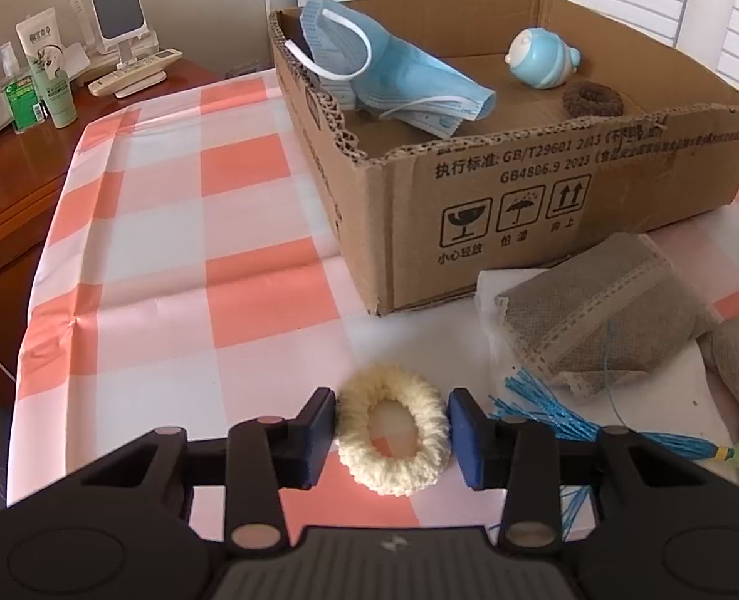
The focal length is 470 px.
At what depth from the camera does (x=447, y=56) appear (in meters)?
0.37

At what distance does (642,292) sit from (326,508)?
0.15m

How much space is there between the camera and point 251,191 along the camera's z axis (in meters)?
0.26

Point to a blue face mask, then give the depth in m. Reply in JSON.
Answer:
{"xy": [392, 74], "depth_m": 0.265}

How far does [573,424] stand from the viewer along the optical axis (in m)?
0.15

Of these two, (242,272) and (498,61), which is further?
(498,61)

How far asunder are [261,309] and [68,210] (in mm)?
180

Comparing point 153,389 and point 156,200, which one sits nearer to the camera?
point 153,389

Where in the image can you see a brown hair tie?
(591,99)

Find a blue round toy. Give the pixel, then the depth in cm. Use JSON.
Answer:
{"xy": [543, 66], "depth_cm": 28.9}

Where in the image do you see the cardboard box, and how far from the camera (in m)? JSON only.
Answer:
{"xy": [555, 193], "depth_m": 0.173}

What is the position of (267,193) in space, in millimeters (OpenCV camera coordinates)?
(-59, -60, 259)

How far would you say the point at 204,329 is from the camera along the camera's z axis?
19.6 cm

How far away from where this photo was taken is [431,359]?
184 millimetres

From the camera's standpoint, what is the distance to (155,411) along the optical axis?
17.0 cm

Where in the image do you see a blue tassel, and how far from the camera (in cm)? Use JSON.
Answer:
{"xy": [550, 406], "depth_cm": 15.8}

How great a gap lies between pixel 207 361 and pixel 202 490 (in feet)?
0.18

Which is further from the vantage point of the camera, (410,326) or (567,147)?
(410,326)

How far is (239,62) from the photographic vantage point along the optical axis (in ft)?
2.93

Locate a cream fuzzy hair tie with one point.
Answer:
(393, 436)

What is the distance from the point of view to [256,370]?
18.4 cm

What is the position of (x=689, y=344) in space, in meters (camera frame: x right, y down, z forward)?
(0.138, 0.020, 0.168)

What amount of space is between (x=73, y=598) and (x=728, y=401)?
221 mm
